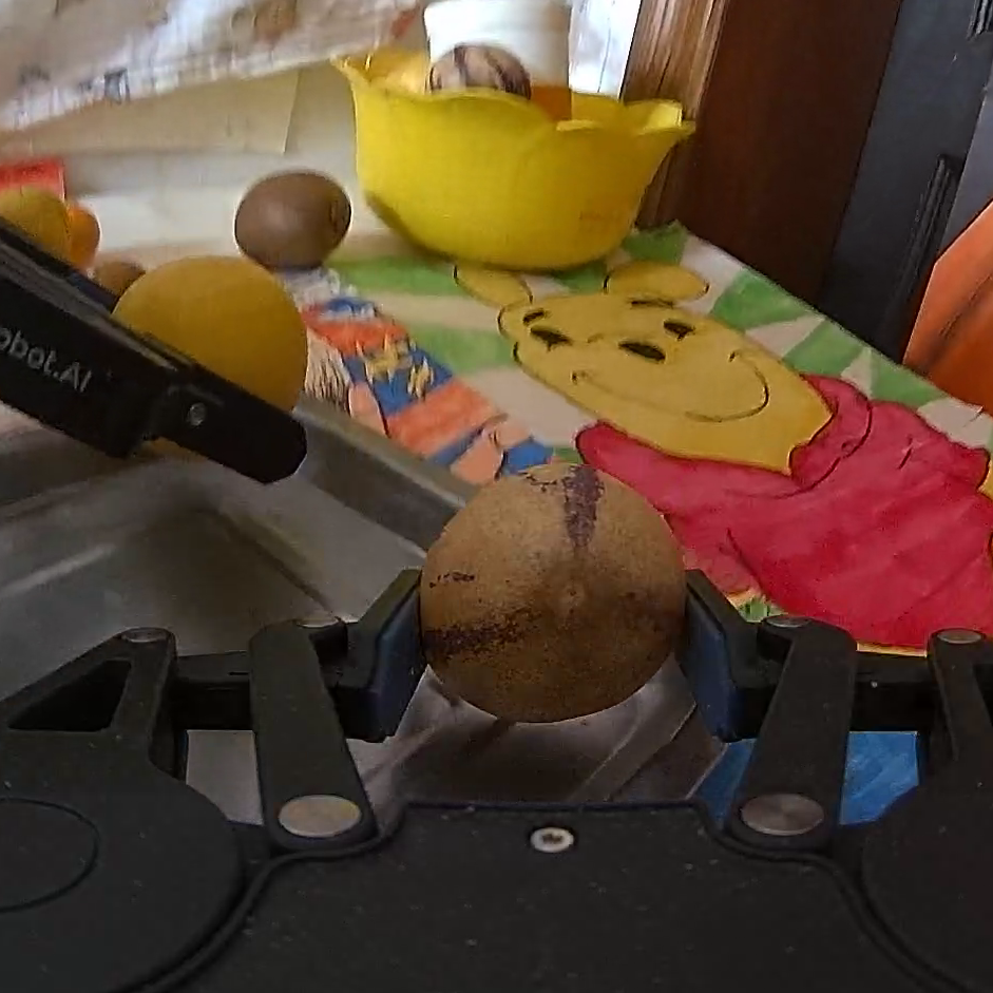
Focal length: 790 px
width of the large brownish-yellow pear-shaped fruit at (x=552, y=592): 41 millimeters.
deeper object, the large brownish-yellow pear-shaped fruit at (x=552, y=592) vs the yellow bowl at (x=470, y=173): The yellow bowl.
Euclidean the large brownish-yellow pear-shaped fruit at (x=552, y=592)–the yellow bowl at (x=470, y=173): 305 millimeters.
